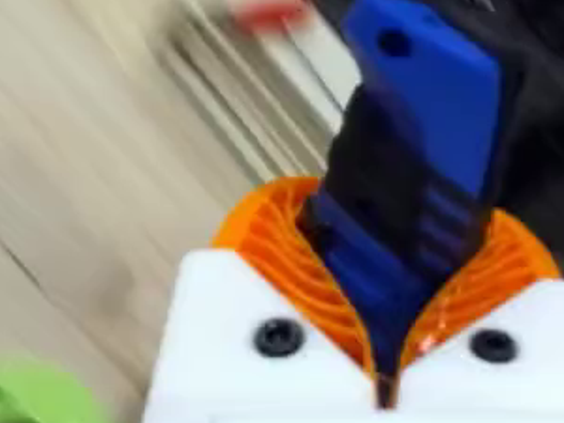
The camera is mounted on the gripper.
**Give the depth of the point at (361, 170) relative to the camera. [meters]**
Roughly 0.167 meters from the viewpoint.

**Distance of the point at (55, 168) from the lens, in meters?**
Close to 0.398 meters.

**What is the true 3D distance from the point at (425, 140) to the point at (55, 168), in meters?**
That's roughly 0.287 meters.

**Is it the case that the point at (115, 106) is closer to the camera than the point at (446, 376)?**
no

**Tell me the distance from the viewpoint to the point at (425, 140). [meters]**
0.158 meters or so.

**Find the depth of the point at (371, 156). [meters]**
0.165 meters, roughly.

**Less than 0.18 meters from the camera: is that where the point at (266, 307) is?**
yes

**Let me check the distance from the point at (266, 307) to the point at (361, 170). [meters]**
Roughly 0.046 meters in a straight line.

